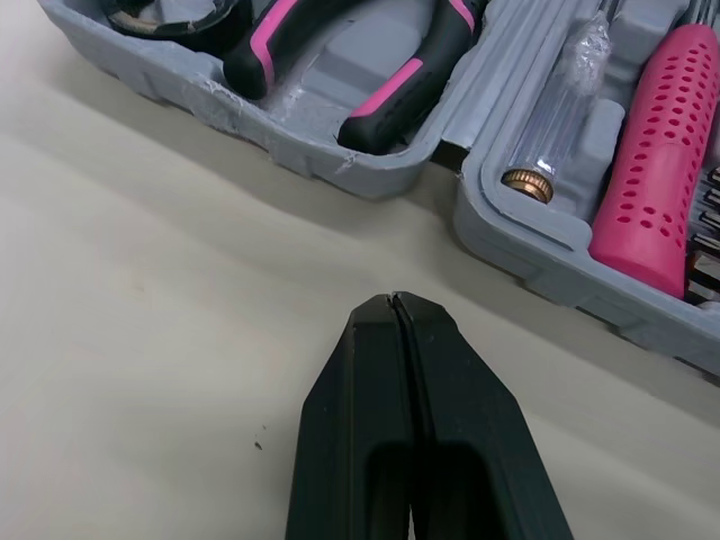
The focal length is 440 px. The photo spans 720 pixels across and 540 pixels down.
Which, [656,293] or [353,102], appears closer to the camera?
[656,293]

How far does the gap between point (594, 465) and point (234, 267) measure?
0.324 ft

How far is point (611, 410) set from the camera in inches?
4.16

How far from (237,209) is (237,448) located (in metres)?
0.06

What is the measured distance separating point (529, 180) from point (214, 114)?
0.09 meters

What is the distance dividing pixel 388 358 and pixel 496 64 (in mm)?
102

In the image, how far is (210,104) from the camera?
118 millimetres

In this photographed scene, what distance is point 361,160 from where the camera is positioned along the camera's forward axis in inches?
4.22

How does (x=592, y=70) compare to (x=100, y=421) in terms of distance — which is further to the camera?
(x=592, y=70)

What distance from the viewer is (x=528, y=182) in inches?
4.32

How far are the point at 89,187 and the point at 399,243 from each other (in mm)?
88

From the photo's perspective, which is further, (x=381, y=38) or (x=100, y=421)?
(x=381, y=38)

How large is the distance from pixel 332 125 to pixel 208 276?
5.3cm

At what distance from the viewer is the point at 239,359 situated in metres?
0.11

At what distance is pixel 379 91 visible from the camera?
0.390 ft

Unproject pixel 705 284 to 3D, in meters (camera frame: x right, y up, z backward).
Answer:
(0.087, -0.004, -0.109)

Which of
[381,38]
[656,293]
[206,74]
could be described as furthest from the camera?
[381,38]

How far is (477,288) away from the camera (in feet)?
0.38

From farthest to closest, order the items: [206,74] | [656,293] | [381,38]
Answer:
1. [381,38]
2. [206,74]
3. [656,293]

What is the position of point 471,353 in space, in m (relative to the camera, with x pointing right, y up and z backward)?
(0.018, -0.013, -0.069)

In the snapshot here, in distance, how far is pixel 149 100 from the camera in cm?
13.7

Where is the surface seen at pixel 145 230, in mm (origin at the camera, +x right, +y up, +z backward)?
(-56, 11, -119)

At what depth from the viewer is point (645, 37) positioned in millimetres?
139
